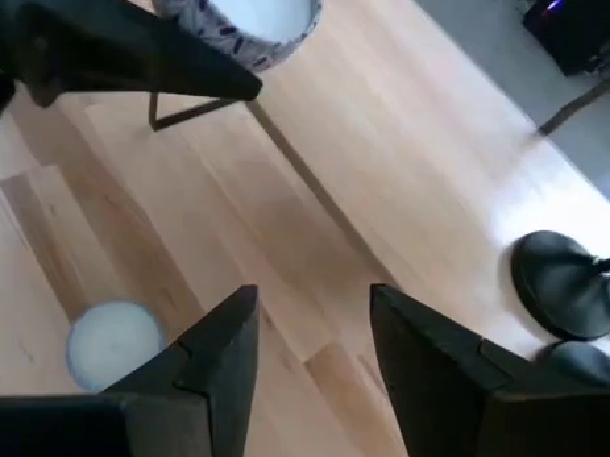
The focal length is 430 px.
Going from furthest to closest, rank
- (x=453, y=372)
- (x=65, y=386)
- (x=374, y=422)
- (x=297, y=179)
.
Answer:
(x=297, y=179)
(x=374, y=422)
(x=65, y=386)
(x=453, y=372)

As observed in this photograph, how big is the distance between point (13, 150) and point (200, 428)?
14.97 inches

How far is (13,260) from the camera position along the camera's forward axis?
304mm

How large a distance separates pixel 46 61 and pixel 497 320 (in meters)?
0.239

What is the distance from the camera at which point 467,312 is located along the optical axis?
9.23 inches

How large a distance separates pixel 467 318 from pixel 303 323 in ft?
0.516

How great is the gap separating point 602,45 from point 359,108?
107.40 inches

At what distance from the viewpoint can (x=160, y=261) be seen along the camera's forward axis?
0.342 m

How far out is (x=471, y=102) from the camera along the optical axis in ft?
1.068

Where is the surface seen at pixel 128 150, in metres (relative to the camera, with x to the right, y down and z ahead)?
(-0.160, -0.071, 0.379)

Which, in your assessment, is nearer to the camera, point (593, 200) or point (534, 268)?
point (534, 268)

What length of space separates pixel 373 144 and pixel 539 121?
2.308 m

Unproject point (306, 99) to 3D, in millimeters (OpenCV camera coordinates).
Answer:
(0, -82, 271)

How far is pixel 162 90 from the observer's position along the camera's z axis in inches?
6.08

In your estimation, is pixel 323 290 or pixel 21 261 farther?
pixel 323 290

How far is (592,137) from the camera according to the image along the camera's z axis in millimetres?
2317

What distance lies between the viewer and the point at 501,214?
0.279m

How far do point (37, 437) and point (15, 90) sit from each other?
0.507ft

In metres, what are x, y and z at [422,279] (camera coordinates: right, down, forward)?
(0.063, 0.028, 0.235)

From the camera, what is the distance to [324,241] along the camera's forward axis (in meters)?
0.405

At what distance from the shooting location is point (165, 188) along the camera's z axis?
0.374 metres

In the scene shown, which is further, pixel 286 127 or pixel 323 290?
pixel 323 290

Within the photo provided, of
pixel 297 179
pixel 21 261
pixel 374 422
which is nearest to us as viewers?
pixel 21 261
